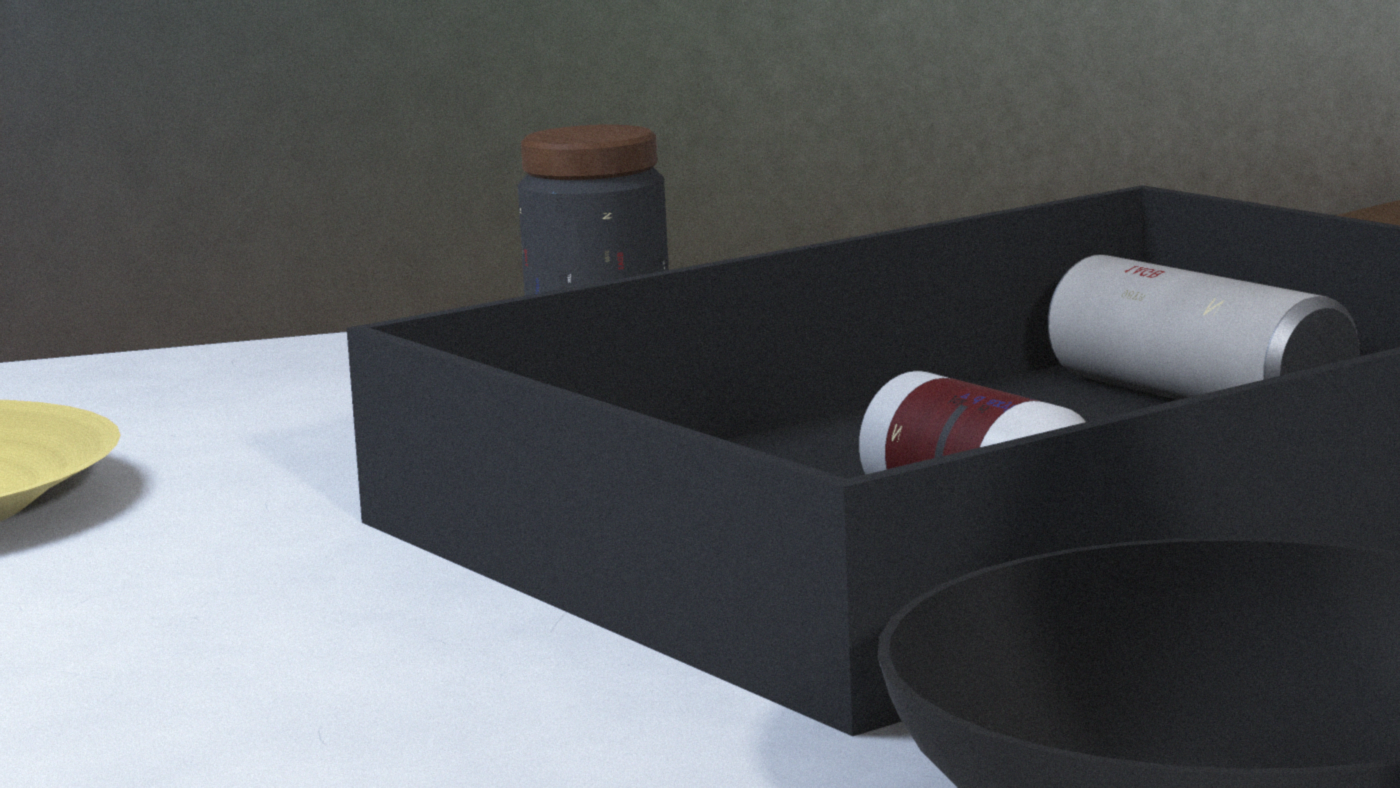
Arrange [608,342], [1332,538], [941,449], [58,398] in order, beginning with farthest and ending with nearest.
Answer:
[58,398] > [608,342] > [941,449] > [1332,538]

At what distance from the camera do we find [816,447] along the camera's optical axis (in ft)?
3.663

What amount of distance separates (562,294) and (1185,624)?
0.350 metres

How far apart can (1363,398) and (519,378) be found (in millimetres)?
278

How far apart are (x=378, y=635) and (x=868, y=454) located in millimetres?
200

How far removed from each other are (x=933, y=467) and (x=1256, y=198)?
15.125ft

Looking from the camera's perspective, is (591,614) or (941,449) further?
(941,449)

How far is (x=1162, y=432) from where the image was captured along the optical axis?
0.862 metres

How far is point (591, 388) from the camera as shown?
1094 millimetres

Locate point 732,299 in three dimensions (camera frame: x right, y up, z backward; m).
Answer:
(0.013, 0.038, -1.126)

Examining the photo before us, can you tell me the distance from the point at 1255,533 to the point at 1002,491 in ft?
0.363

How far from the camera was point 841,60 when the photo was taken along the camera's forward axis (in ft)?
14.906

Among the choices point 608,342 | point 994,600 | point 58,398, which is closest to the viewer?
point 994,600

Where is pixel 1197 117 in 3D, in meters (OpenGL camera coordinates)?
(0.914, 0.508, -5.149)

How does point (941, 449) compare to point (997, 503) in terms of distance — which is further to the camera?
point (941, 449)

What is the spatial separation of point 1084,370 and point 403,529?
0.322 m

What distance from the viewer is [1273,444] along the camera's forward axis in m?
0.891

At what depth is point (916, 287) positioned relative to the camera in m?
1.180

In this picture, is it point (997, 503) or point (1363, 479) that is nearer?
point (997, 503)

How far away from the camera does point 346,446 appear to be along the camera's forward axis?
1.165 metres

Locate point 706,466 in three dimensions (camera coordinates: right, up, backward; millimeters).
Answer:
(2, -22, -850)

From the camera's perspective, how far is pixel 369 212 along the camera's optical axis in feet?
13.085

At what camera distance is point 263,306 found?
389.6cm
